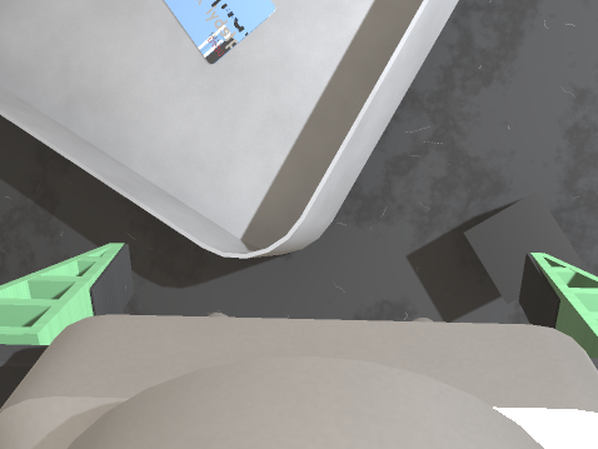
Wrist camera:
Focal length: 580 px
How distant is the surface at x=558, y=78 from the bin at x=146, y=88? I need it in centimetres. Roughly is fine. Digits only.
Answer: 25
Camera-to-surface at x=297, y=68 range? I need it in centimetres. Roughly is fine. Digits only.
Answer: 35
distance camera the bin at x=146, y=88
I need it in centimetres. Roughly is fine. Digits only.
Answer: 38
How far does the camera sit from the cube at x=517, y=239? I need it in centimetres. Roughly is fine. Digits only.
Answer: 28
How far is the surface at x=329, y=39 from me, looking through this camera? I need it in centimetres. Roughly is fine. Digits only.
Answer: 34
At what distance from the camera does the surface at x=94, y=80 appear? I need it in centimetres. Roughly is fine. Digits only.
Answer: 39
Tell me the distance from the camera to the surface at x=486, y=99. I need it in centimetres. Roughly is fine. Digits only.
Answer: 32
